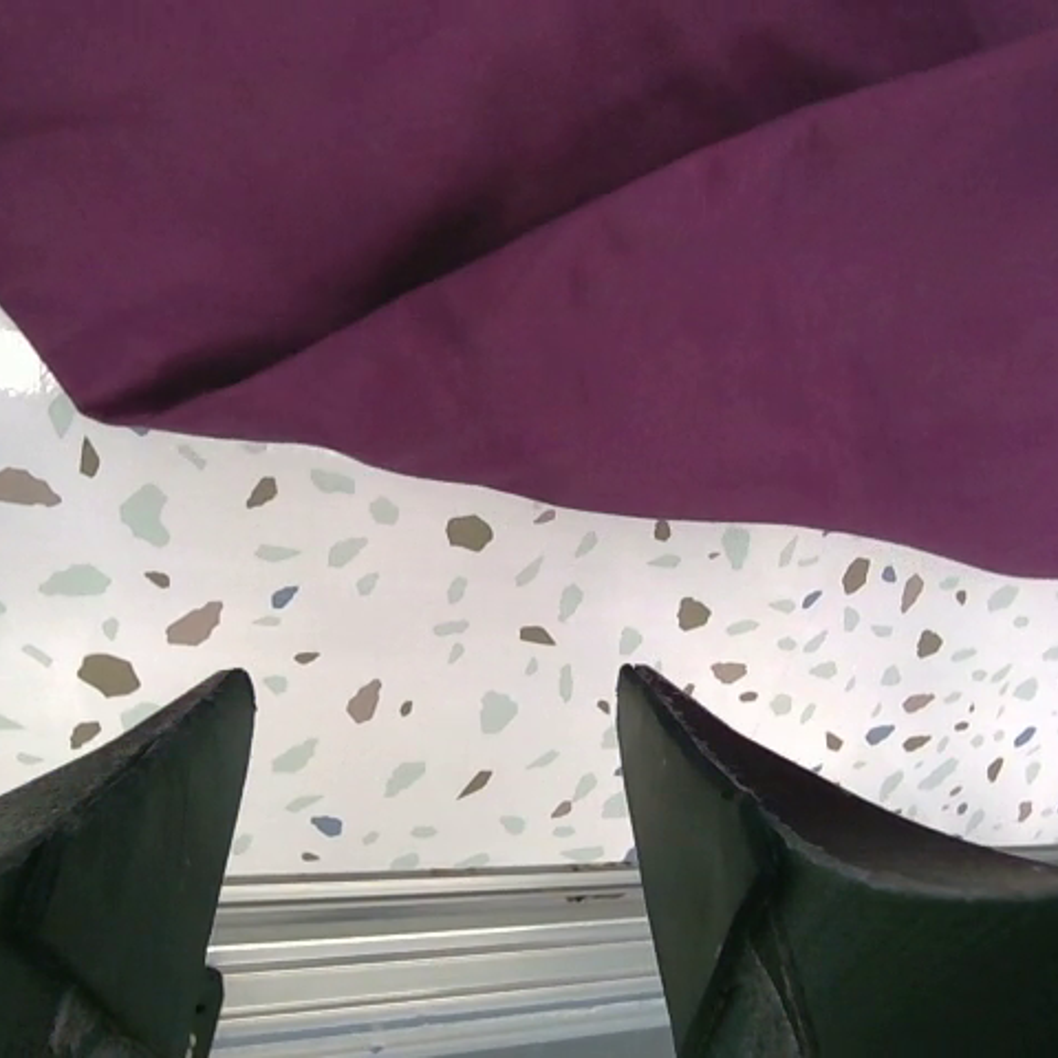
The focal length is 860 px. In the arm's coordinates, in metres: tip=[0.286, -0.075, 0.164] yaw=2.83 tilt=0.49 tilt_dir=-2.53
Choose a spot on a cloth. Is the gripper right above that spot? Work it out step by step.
Cloth: pixel (801, 263)
Going straight down, the gripper lands at: (309, 415)
Gap right in the image ≈ 0.179 m
Gap up in the image ≈ 0.041 m
Image right, in the arm's axes = (cos(yaw), sin(yaw)) = (cos(2.83), sin(2.83)) = (-0.952, 0.307)
Image up, in the arm's axes = (-sin(yaw), cos(yaw)) = (-0.307, -0.952)
Move = gap right · image right + gap up · image up = 0.179 · (-0.952, 0.307) + 0.041 · (-0.307, -0.952) = (-0.183, 0.016) m
New position = tip + move = (0.286, -0.075) + (-0.183, 0.016) = (0.103, -0.059) m
Length of the move = √((-0.183)² + 0.016²) = 0.184 m
Lined up (within 0.02 m)? 0.184 ≥ 0.02, so no
